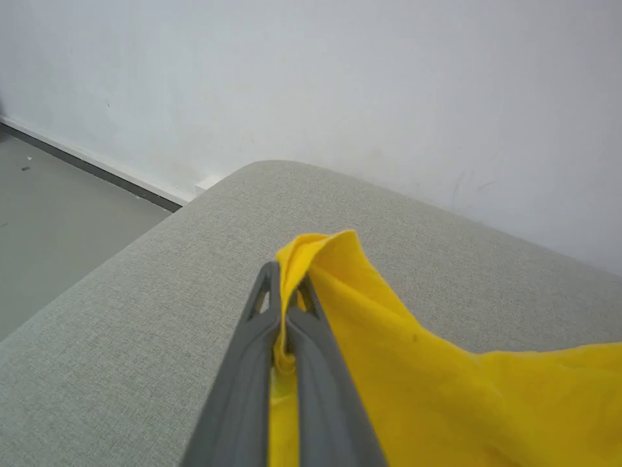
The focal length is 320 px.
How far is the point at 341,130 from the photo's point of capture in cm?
56.6

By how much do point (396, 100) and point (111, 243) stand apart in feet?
2.626

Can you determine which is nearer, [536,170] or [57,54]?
[536,170]

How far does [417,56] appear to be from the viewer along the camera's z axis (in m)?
0.456

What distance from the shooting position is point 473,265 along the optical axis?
1.130 feet

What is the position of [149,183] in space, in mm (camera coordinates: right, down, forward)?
(-473, -146, 916)

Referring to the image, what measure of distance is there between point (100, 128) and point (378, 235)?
2.952ft

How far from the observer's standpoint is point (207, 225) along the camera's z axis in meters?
0.349

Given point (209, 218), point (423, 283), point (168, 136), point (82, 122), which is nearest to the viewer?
point (423, 283)

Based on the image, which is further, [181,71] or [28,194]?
[28,194]

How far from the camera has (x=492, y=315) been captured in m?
0.288

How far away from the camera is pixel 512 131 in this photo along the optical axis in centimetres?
45.7

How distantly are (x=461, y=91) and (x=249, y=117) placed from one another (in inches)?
15.12

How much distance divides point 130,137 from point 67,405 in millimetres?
809

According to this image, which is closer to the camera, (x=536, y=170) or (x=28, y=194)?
(x=536, y=170)

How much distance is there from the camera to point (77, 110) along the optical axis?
0.878 meters

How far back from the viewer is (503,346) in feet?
0.863

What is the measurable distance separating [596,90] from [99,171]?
1240 mm

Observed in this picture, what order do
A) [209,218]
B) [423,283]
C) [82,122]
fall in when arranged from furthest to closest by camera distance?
[82,122], [209,218], [423,283]

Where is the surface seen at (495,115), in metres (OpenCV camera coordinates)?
(0.260, -0.166, 0.455)

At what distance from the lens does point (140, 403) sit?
0.204m

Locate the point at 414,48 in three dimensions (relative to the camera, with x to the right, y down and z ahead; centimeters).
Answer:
(14.7, -26.3, 45.3)

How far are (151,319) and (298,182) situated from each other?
0.858 feet
